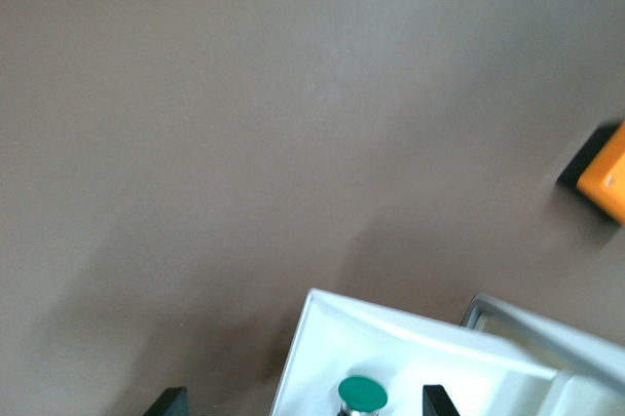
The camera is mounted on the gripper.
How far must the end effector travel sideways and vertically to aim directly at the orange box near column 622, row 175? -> Move 261 millimeters to the right and 101 millimeters up to align with the orange box near column 622, row 175.
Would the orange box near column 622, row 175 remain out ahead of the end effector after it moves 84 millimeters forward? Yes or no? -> yes
